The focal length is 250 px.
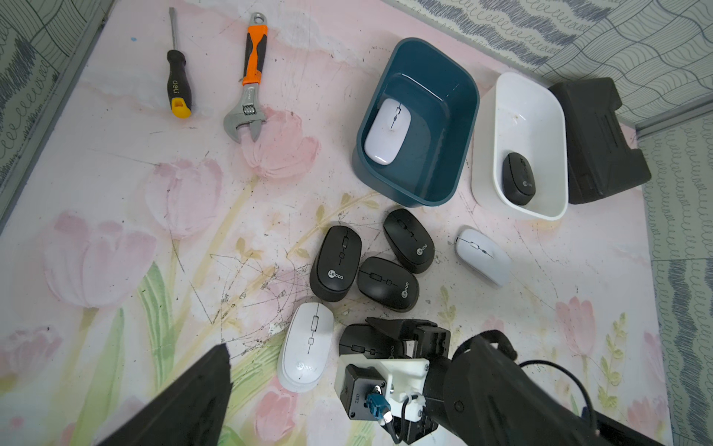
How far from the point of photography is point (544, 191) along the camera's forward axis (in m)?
0.468

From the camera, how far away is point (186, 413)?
7.3 centimetres

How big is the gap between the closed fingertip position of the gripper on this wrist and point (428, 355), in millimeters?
207

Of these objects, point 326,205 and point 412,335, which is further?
point 326,205

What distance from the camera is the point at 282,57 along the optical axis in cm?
39.4

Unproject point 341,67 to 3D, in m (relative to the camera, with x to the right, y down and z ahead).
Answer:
(-0.016, -0.238, 0.424)

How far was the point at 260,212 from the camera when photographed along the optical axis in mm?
343

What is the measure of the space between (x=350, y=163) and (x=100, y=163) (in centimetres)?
31.5

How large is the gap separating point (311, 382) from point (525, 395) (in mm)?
284

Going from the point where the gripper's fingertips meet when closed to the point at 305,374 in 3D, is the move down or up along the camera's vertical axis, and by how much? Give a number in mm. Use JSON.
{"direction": "down", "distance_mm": 124}

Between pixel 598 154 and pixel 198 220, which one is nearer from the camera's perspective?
pixel 198 220

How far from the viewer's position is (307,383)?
0.972 ft

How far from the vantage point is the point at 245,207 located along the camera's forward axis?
1.110 feet

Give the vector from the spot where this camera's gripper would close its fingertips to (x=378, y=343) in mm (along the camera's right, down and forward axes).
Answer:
(36, 104, 231)

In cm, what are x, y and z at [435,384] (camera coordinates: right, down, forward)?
(8.2, 15.3, 24.5)

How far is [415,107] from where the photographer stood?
451 mm

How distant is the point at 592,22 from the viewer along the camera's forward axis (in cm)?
48.5

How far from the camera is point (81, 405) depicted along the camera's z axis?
0.257m

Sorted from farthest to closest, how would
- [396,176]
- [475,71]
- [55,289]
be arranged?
[475,71] > [396,176] > [55,289]

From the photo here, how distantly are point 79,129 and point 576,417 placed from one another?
47.2 cm

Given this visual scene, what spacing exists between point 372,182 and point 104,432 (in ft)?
1.303

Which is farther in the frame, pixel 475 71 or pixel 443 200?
pixel 475 71

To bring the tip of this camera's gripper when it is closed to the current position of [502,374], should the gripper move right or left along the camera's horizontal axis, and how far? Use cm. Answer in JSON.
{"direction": "right", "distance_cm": 4.7}

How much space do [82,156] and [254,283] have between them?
244 mm

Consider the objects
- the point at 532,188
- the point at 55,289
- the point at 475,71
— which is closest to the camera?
the point at 55,289

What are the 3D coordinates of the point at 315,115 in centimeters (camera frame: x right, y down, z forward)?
(-5.6, -14.9, 39.3)

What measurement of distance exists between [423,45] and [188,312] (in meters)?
0.490
